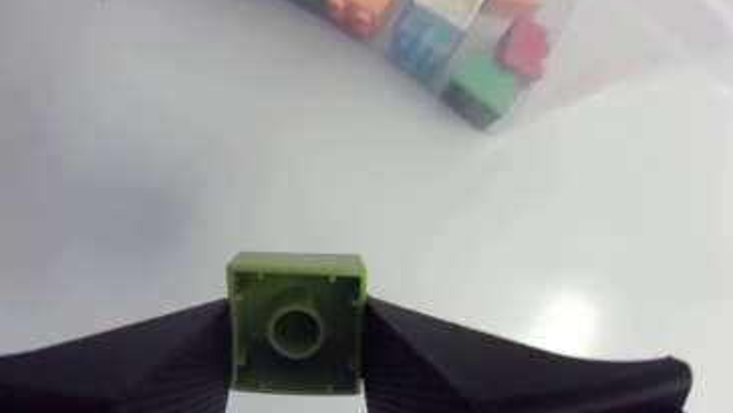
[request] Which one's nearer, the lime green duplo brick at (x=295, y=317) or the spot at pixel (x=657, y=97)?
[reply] the lime green duplo brick at (x=295, y=317)
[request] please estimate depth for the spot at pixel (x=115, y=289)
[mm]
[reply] 217 millimeters
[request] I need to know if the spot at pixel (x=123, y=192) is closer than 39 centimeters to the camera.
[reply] yes
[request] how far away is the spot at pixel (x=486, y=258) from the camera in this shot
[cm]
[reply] 23.7 centimeters
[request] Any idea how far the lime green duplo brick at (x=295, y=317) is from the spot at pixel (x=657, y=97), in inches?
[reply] 11.2 inches
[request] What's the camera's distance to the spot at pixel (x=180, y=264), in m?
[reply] 0.222 meters
